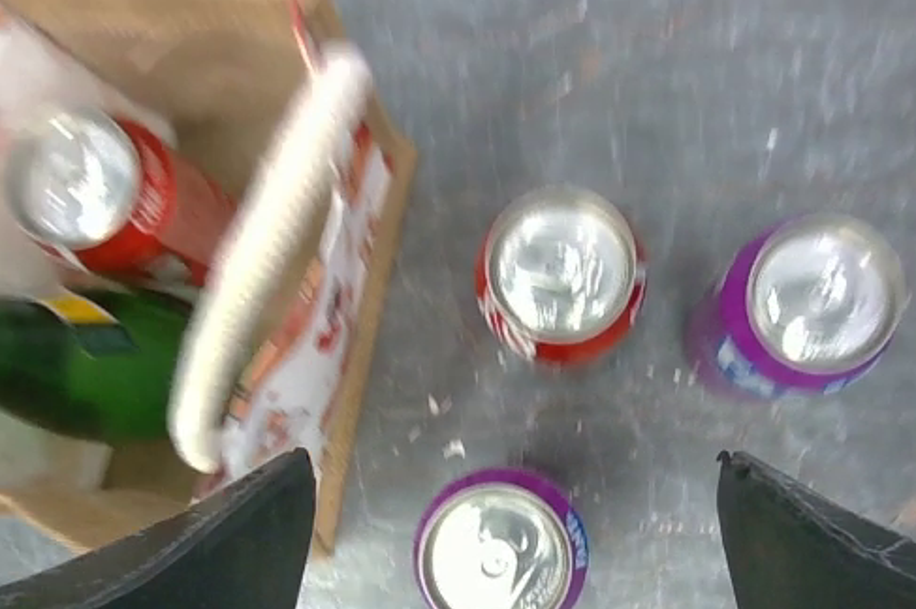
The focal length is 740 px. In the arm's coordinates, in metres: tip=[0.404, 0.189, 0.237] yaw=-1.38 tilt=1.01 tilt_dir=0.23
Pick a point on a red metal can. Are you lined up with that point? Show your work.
Red metal can: pixel (81, 175)
Spot straight below the gripper: (536, 479)
Offset right in the picture ≈ -0.170 m
Offset up in the picture ≈ 0.114 m
Picture right, in the arm's axes = (cos(yaw), sin(yaw)) = (cos(-1.38), sin(-1.38)) = (0.190, -0.982)
Picture up, in the arm's axes = (-sin(yaw), cos(yaw)) = (0.982, 0.190)
Move = offset right × picture right + offset up × picture up = -0.170 × (0.190, -0.982) + 0.114 × (0.982, 0.190) = (0.080, 0.189) m
Target = tip + move = (0.404, 0.189) + (0.080, 0.189) = (0.484, 0.378) m
Length of the move = √(0.080² + 0.189²) = 0.205 m
Lined up (within 0.02 m)? 0.205 ≥ 0.02, so no
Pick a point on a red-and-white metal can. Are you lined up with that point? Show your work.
Red-and-white metal can: pixel (561, 279)
Spot straight below the gripper: (536, 479)
Offset right in the picture ≈ 0.010 m
Offset up in the picture ≈ 0.071 m
Picture right, in the arm's axes = (cos(yaw), sin(yaw)) = (cos(-1.38), sin(-1.38)) = (0.190, -0.982)
Picture up, in the arm's axes = (-sin(yaw), cos(yaw)) = (0.982, 0.190)
Move = offset right × picture right + offset up × picture up = 0.010 × (0.190, -0.982) + 0.071 × (0.982, 0.190) = (0.072, 0.004) m
Target = tip + move = (0.404, 0.189) + (0.072, 0.004) = (0.476, 0.193) m
Length of the move = √(0.072² + 0.004²) = 0.072 m
Lined up (within 0.02 m)? 0.072 ≥ 0.02, so no
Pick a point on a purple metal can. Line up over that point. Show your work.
Purple metal can: pixel (501, 557)
Spot straight below the gripper: (536, 479)
Offset right in the picture ≈ -0.012 m
Offset up in the picture ≈ -0.026 m
Picture right, in the arm's axes = (cos(yaw), sin(yaw)) = (cos(-1.38), sin(-1.38)) = (0.190, -0.982)
Picture up, in the arm's axes = (-sin(yaw), cos(yaw)) = (0.982, 0.190)
Move = offset right × picture right + offset up × picture up = -0.012 × (0.190, -0.982) + (-0.026) × (0.982, 0.190) = (-0.028, 0.007) m
Target = tip + move = (0.404, 0.189) + (-0.028, 0.007) = (0.376, 0.196) m
Length of the move = √((-0.028)² + 0.007²) = 0.029 m
Lined up to begin with (within 0.02 m)? 0.029 ≥ 0.02, so no
